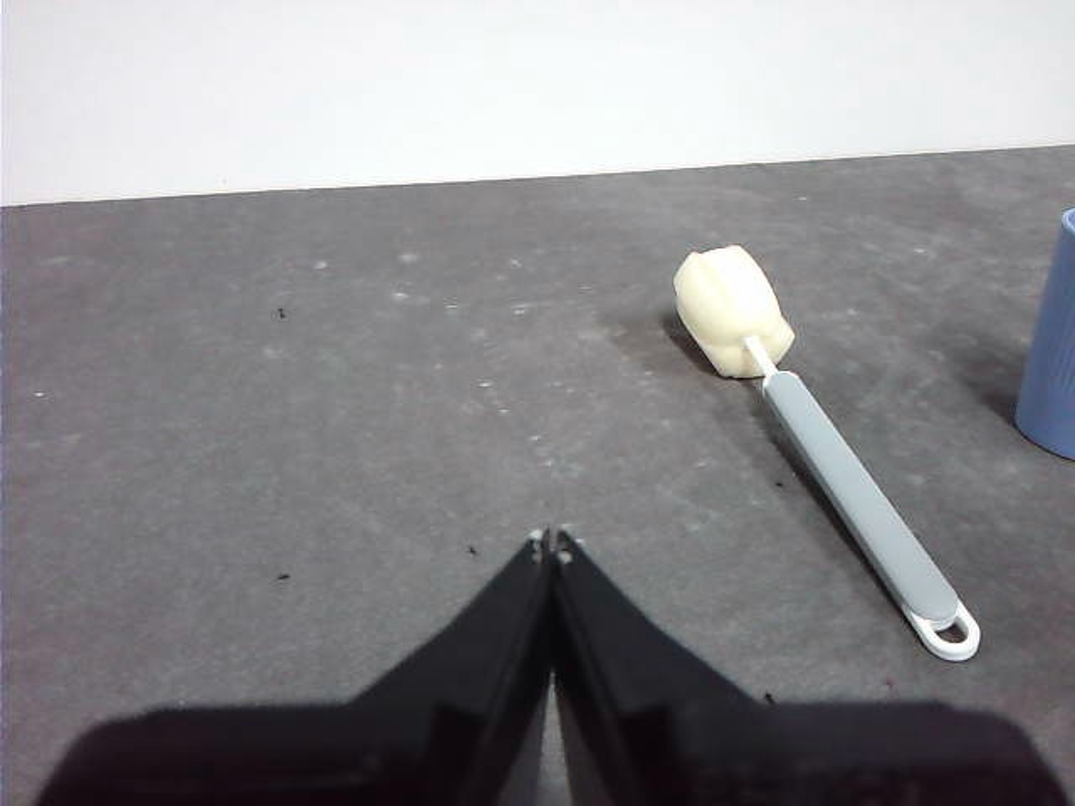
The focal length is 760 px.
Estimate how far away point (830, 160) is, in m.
0.87
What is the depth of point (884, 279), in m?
0.58
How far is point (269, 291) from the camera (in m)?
0.52
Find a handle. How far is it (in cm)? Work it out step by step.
Position in the image: (931, 605)
Opposite edges: (849, 528), (889, 502)
Size in the image = √((889 - 849)² + (528 - 502)²) = 48 px
Physical size ≈ 1.9 cm
Distance from the camera = focal length · physical size / size in the image = 760 · 1.9 / 48 = 30.1 cm
